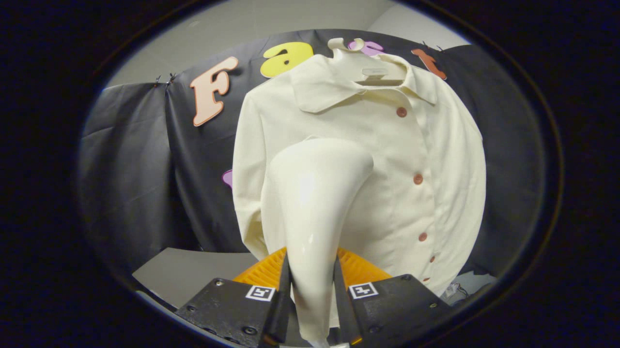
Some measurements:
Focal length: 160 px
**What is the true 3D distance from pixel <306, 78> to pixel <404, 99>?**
My estimate is 13.0 cm.

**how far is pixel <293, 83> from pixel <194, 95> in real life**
Best guess: 67.1 cm.

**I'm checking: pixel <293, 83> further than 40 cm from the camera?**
no

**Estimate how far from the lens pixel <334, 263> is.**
Depth: 10.3 cm.

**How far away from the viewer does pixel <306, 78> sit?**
It's 16.7 cm away.

